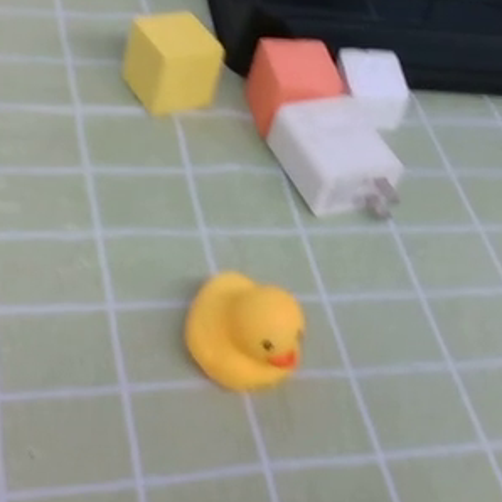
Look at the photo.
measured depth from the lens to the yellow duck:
38 centimeters
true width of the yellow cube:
5 centimeters
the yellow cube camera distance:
48 centimeters
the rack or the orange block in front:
the orange block
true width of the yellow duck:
5 centimeters
